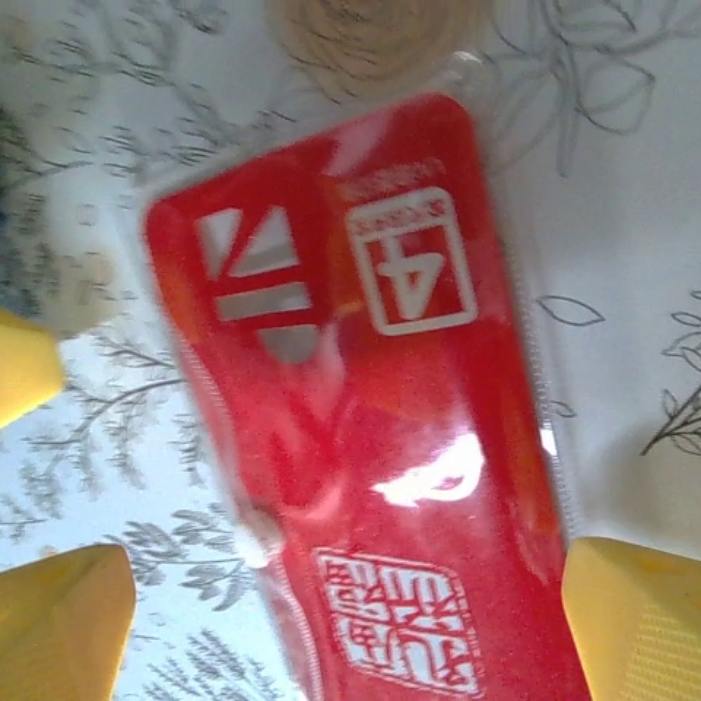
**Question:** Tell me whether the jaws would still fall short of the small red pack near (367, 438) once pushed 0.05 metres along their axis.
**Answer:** No.

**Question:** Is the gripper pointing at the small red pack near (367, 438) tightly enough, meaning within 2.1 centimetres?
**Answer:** Yes.

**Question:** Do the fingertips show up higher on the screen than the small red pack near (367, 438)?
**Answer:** No.

